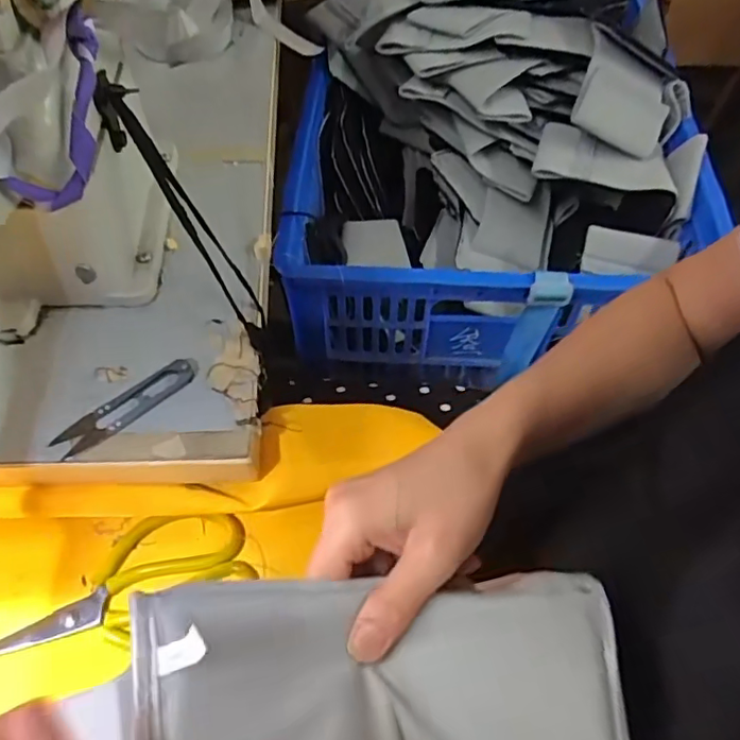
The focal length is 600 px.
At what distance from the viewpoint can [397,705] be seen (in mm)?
278

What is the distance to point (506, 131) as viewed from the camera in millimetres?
762

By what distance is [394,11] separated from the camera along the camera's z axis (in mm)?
806

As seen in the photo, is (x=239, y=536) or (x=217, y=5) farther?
(x=217, y=5)

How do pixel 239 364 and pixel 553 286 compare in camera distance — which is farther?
pixel 553 286

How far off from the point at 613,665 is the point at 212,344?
31.2cm

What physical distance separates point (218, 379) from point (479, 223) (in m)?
0.478

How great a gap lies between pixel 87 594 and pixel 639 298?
16.82 inches

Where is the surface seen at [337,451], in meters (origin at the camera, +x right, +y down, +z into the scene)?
(-0.025, 0.061, 0.449)

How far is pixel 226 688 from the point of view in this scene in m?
0.233

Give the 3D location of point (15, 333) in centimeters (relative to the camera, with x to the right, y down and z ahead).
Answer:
(-25.9, -2.6, 42.1)

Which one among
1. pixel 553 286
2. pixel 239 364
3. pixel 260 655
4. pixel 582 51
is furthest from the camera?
pixel 582 51

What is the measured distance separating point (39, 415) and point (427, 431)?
0.928 ft

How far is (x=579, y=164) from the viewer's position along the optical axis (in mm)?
710

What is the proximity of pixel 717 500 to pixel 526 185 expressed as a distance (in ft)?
1.989

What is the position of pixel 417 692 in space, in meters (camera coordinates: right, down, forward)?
(0.022, 0.150, 0.282)

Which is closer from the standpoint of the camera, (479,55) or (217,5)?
(217,5)

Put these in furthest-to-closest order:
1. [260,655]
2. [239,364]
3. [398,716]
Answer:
[239,364] > [398,716] > [260,655]

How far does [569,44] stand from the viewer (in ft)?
2.436

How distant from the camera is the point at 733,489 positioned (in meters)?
0.244

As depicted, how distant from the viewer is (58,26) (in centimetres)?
31.3

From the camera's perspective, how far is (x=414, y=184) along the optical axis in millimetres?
869

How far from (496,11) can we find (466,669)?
0.794 m
